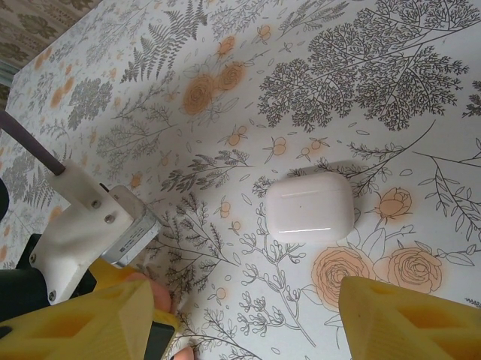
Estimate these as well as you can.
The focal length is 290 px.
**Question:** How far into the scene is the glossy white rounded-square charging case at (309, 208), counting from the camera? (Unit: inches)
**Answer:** About 7.3 in.

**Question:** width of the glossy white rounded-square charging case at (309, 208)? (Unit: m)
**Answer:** I'd estimate 0.057 m.

